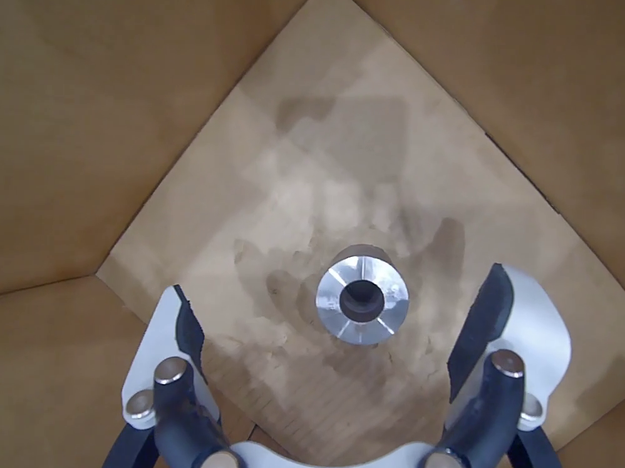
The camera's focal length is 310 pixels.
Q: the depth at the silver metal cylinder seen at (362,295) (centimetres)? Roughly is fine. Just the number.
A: 14
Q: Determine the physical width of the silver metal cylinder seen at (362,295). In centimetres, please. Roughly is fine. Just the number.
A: 4
